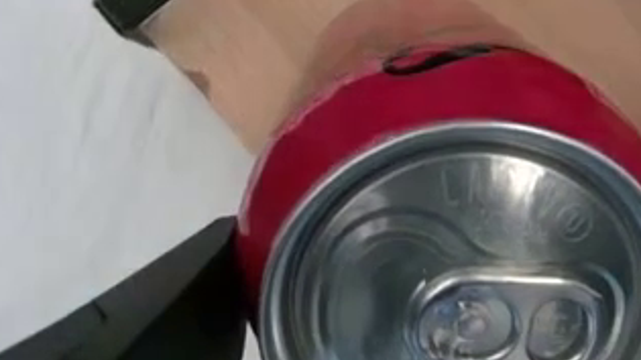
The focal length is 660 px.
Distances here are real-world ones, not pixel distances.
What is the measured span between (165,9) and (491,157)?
0.486 ft

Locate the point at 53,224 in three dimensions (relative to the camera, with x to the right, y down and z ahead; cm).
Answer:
(-13.5, 2.2, 35.4)

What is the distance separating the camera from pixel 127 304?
0.252 feet

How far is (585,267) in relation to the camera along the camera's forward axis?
0.081 metres

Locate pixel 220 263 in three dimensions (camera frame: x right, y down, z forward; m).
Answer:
(-0.013, 0.011, 0.090)

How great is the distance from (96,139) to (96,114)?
0.013 meters

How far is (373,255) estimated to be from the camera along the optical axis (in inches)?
3.23

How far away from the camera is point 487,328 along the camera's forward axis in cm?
8.3

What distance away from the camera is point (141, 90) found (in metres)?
0.350

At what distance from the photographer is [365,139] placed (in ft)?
0.262

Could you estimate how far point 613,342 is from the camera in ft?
0.271

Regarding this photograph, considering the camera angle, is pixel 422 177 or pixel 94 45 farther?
pixel 94 45

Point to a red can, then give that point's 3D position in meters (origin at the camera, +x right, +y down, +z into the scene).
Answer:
(458,289), at (0.017, 0.014, 0.081)

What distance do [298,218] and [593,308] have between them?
0.039 meters

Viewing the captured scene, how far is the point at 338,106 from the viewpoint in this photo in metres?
0.086

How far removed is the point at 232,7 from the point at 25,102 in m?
0.194

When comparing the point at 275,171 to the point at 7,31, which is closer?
the point at 275,171
